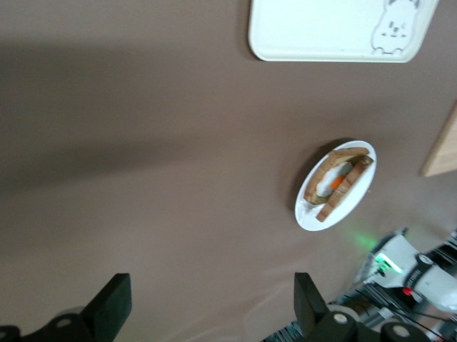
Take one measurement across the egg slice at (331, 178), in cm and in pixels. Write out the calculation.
True span ~ 8.7 cm
Opposite edges: (318, 195), (346, 161)
Span in the image = sqrt((346 - 318)**2 + (195 - 161)**2) = 44 px
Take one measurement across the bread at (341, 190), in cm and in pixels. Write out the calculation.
True span ~ 15.7 cm
Opposite edges: (318, 220), (369, 156)
Span in the image = sqrt((369 - 318)**2 + (220 - 156)**2) = 82 px
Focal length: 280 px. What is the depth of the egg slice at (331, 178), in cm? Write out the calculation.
Depth = focal length * true span / span in the image = 280 * 8.7 / 44 = 55.4 cm
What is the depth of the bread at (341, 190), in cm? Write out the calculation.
Depth = focal length * true span / span in the image = 280 * 15.7 / 82 = 53.6 cm
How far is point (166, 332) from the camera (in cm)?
59.0
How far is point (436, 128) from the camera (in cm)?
74.6
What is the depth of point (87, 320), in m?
0.112
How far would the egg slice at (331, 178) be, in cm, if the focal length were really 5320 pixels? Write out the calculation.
Depth = focal length * true span / span in the image = 5320 * 8.7 / 44 = 1051.9 cm
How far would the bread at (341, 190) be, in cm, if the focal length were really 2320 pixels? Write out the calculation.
Depth = focal length * true span / span in the image = 2320 * 15.7 / 82 = 444.2 cm
